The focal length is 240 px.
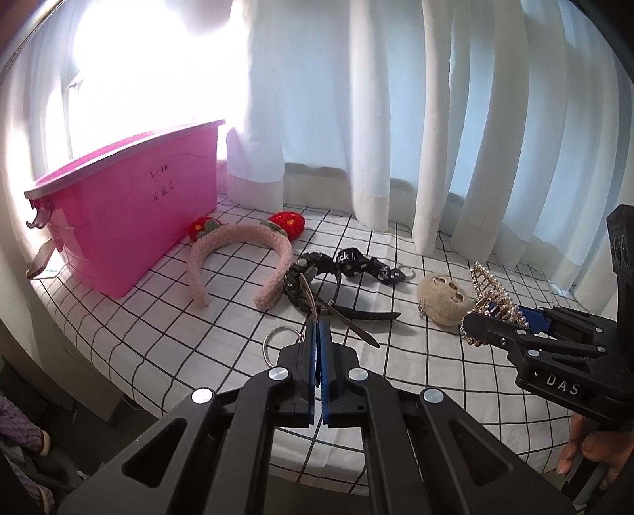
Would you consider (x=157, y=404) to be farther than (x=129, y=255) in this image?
No

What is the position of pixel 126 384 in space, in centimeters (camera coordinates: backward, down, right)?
(-17.5, 12.6, -20.2)

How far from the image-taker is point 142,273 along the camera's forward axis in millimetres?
289

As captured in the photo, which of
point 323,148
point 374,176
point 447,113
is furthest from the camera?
point 323,148

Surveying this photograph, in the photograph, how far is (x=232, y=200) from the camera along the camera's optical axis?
50.0cm

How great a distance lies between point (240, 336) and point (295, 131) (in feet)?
1.265

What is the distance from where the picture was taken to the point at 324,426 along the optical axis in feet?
0.562

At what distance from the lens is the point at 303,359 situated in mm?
90

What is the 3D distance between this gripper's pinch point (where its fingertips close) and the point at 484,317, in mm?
112

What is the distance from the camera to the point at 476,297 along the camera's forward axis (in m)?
0.310

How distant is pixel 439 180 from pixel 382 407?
1.105 feet

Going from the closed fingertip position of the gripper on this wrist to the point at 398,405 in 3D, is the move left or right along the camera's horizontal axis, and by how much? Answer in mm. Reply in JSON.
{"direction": "right", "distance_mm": 25}

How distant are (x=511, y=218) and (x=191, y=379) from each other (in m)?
0.554

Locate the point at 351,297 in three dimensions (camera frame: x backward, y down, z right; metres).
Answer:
(-0.297, 0.040, 0.041)

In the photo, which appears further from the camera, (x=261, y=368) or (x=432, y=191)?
(x=432, y=191)

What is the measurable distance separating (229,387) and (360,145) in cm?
37.5

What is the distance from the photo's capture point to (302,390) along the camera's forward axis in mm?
74

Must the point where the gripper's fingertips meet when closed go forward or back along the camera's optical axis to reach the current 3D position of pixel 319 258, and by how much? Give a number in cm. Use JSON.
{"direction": "forward", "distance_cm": 14.6}

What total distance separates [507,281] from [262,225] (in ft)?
1.433

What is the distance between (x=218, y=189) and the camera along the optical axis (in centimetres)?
53.3

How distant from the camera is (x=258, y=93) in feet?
1.049

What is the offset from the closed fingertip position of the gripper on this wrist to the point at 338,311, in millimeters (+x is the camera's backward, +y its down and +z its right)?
(-129, 16, 23)

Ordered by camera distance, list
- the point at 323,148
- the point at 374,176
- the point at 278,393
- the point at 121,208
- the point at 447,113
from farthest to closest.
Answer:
1. the point at 323,148
2. the point at 374,176
3. the point at 447,113
4. the point at 121,208
5. the point at 278,393

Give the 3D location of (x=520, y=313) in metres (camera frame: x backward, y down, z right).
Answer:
(-0.135, 0.037, 0.154)

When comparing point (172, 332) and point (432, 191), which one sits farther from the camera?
point (432, 191)

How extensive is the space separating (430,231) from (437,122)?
0.170 m

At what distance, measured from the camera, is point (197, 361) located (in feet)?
0.681
